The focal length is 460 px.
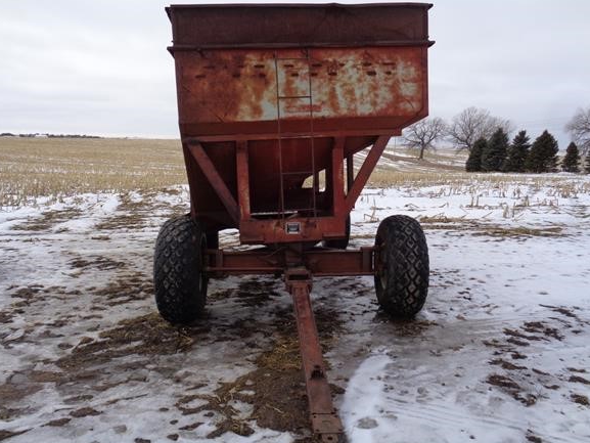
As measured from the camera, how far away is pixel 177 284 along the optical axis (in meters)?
3.92

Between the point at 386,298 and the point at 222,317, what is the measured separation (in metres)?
1.60

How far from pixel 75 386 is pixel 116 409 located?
19.4 inches

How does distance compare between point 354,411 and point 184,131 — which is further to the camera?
point 184,131

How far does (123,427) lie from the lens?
104 inches

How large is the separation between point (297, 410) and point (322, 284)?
2918 millimetres

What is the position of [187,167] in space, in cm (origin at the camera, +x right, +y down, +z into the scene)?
(-106, -54, 450)

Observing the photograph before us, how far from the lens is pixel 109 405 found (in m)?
2.87

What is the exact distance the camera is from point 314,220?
4188 millimetres

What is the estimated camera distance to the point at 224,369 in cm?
337

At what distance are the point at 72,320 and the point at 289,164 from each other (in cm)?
259

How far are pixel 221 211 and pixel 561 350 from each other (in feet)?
11.9

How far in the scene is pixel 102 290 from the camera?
5.29 meters

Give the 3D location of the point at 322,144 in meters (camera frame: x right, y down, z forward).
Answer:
(0.27, -0.74, 4.41)

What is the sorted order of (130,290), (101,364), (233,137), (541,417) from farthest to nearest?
(130,290), (233,137), (101,364), (541,417)

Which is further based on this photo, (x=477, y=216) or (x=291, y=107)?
(x=477, y=216)

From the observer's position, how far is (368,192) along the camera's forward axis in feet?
52.2

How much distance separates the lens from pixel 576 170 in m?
40.1

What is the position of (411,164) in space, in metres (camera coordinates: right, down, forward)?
(15.11, -7.43, 59.04)

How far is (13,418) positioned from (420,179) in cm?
2175

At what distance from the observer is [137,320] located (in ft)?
14.2

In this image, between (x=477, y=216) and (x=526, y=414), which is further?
(x=477, y=216)

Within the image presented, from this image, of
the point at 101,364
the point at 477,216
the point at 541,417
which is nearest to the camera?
the point at 541,417
